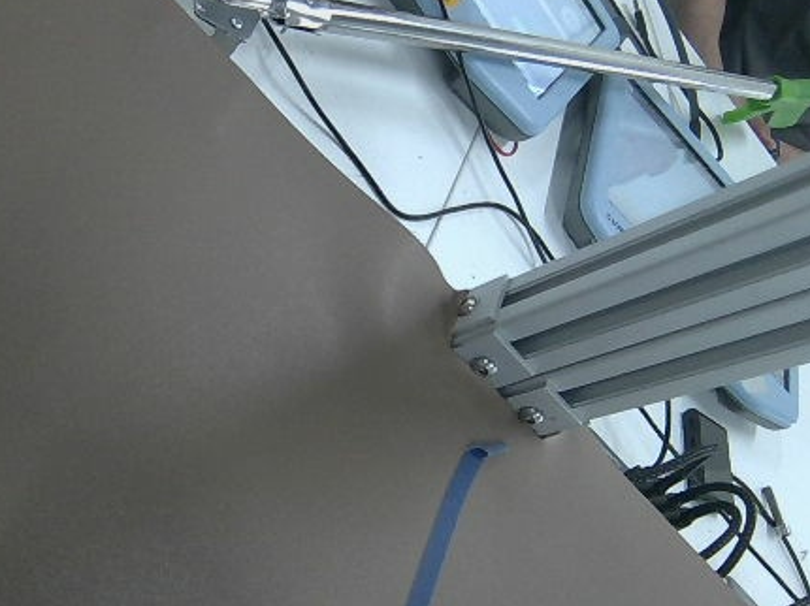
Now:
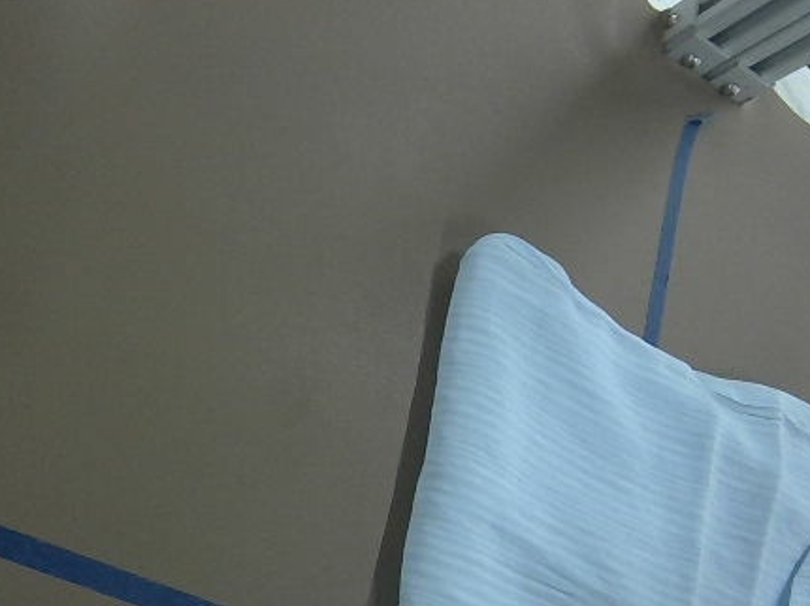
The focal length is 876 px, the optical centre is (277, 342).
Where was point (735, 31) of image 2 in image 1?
[546, 340]
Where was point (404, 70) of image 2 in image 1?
[26, 284]
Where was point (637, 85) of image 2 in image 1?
[407, 384]
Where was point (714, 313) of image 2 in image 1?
out of view
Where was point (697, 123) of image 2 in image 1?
[482, 454]
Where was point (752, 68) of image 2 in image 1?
[563, 395]
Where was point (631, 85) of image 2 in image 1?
[399, 382]
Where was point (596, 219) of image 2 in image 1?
[304, 580]
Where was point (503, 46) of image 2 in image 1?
[216, 285]
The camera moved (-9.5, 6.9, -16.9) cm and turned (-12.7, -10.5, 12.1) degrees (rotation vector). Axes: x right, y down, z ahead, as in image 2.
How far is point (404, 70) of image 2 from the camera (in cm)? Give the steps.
In image 1: (26, 284)
Lens distortion: small
Without the rotation = (26, 284) rotated by (12.7, 10.5, -12.1) degrees = (160, 128)
Disparity in x = 160 − 404 = -244 px
Pixels from centre = 160 − 277 = -117 px
Depth = (focal length × move right − pixels from centre × move ahead) / disparity = (876 × (-9.5) − (-117) × (-16.9)) / (-244) = (-8322 − 1977.3) / (-244) = -10299.3 / (-244) = 42.2 cm
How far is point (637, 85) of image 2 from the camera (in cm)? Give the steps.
In image 1: (407, 384)
Lens distortion: small
Without the rotation = (407, 384) rotated by (12.7, 10.5, -12.1) degrees = (566, 138)
Disparity in x = 566 − 637 = -71 px
Pixels from centre = 566 − 277 = 289 px
Depth = (focal length × move right − pixels from centre × move ahead) / disparity = (876 × (-9.5) − 289 × (-16.9)) / (-71) = (-8322 − (-4884.1)) / (-71) = -3437.9 / (-71) = 48.4 cm
